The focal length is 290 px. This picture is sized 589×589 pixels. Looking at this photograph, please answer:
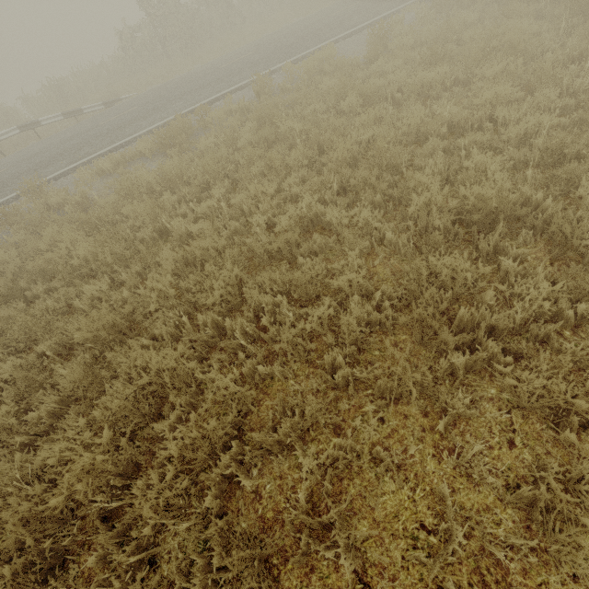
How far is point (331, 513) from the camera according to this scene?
6.81 ft

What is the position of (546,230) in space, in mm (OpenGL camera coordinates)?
(3015, 766, -3527)

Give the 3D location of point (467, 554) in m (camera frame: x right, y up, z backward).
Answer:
(1.22, -1.84, -2.08)

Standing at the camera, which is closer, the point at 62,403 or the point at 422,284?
the point at 422,284

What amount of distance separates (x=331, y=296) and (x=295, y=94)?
6803 mm

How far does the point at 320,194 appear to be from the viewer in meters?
5.10

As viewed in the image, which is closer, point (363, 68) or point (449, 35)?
point (449, 35)

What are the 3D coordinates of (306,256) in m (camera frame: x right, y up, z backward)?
(0.18, 0.57, -4.38)

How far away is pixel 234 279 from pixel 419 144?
452cm

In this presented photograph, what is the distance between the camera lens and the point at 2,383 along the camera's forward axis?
3930 millimetres

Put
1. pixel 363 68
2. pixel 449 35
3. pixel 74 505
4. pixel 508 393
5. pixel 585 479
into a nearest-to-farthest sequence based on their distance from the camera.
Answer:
pixel 585 479
pixel 508 393
pixel 74 505
pixel 449 35
pixel 363 68

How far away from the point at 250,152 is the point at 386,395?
5.37m

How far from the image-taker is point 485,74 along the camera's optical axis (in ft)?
19.5

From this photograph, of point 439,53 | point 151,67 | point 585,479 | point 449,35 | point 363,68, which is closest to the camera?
point 585,479

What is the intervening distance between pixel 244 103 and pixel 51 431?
29.8ft

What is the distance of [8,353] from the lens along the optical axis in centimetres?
465

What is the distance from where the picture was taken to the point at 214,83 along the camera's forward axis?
11.8 metres

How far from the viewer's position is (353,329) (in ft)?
10.1

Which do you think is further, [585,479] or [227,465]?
[227,465]

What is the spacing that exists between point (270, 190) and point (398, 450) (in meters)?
4.15

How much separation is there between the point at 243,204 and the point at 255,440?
3895 millimetres

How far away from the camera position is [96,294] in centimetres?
468

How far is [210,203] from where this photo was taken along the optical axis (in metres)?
5.56
